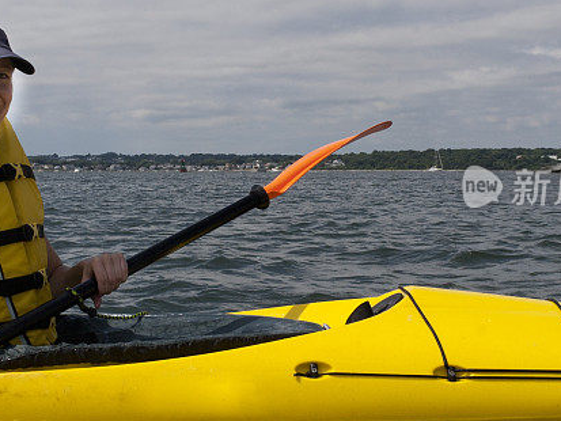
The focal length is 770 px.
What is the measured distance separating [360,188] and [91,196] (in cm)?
1536

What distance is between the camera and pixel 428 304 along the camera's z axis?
3439 millimetres

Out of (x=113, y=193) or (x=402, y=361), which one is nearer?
(x=402, y=361)

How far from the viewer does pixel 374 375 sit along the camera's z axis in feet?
9.98

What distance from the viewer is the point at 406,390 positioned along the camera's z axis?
3.04 m

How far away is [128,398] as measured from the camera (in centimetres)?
288

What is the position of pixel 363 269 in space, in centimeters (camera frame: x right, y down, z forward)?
(89, 64, 849)

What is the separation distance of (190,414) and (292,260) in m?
6.09

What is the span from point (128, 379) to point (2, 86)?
3.88ft

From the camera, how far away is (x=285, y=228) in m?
13.0

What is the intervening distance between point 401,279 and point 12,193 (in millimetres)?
5564

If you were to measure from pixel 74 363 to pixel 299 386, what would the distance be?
0.87 meters

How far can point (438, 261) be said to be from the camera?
9.34 m

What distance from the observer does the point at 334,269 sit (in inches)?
332

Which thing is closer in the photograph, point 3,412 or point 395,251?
point 3,412

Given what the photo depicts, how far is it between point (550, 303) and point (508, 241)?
828 cm

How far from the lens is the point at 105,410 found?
2870 mm

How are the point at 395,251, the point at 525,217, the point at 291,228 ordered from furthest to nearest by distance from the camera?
the point at 525,217 → the point at 291,228 → the point at 395,251

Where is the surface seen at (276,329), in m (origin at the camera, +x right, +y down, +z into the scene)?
(-0.02, 0.51, 3.34)

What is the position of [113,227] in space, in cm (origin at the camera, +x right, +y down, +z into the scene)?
(-299, 31, 1359)

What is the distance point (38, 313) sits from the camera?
8.91 ft

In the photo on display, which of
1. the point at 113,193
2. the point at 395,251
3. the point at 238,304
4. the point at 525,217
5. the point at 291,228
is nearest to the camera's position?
the point at 238,304

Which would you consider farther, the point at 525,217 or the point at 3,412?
the point at 525,217
